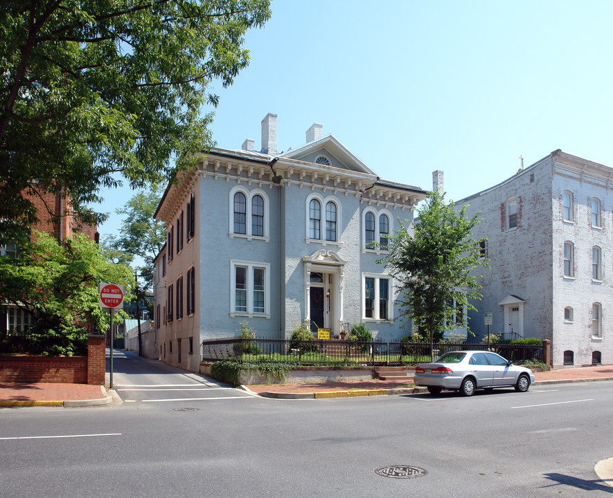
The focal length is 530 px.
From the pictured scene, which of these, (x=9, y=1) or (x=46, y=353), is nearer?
(x=9, y=1)

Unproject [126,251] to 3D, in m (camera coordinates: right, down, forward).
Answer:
(-16.83, 0.23, 49.84)

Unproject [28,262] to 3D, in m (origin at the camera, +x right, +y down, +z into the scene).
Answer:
(-8.78, 0.43, 16.86)

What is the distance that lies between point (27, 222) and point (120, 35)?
561 centimetres

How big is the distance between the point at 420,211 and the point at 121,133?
41.8 feet

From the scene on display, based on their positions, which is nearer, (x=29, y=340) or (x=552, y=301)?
(x=29, y=340)

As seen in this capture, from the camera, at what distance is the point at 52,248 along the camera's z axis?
17.4m

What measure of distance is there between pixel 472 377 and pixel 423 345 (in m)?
6.33

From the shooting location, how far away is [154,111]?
47.7ft

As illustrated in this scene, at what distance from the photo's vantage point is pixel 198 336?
76.0 feet

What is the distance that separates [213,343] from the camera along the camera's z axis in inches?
861

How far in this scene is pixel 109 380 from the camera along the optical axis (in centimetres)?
1977

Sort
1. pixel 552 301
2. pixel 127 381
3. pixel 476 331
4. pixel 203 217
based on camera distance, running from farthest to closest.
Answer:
pixel 476 331 > pixel 552 301 > pixel 203 217 > pixel 127 381

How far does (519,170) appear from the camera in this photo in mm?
35000

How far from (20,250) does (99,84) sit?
9177 mm

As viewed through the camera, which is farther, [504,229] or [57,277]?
[504,229]

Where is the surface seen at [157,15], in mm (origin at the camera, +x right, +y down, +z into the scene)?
(-3733, -5859, 13367)

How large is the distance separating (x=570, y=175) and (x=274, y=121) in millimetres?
17294

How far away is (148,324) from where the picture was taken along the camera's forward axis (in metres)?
46.8

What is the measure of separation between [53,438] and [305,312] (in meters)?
16.7

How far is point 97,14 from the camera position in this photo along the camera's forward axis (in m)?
12.4

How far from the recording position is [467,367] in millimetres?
16219

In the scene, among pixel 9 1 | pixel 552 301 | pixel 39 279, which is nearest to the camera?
pixel 9 1
